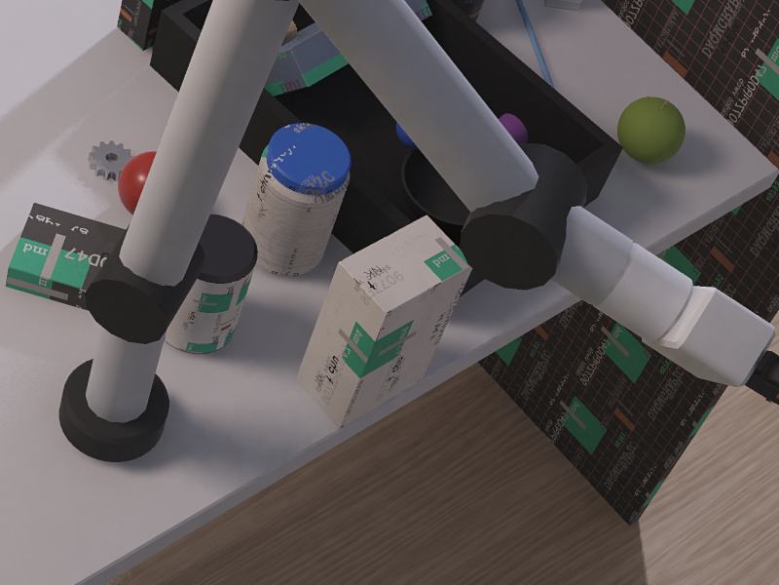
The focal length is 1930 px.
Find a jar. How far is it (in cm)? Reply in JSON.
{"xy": [297, 197], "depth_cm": 167.4}
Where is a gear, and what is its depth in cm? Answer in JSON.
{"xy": [106, 154], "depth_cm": 178.6}
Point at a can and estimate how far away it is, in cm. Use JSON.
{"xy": [215, 289], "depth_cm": 160.9}
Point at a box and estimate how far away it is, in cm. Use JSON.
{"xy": [382, 320], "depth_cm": 155.3}
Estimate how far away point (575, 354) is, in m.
2.756
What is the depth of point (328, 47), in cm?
183.6
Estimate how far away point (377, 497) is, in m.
2.748
